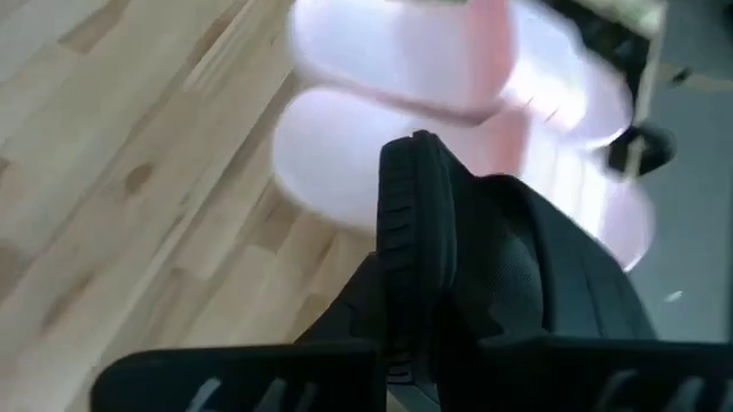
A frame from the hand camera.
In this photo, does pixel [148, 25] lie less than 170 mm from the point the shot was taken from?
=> No
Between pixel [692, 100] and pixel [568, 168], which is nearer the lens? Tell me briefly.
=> Comparing pixel [568, 168] and pixel [692, 100], the smaller distance from the camera belongs to pixel [568, 168].
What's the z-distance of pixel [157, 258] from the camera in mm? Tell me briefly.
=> Looking through the camera, pixel [157, 258] is about 340 mm away.
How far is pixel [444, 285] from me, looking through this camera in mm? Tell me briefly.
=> The z-distance from the camera to pixel [444, 285] is 82 mm.
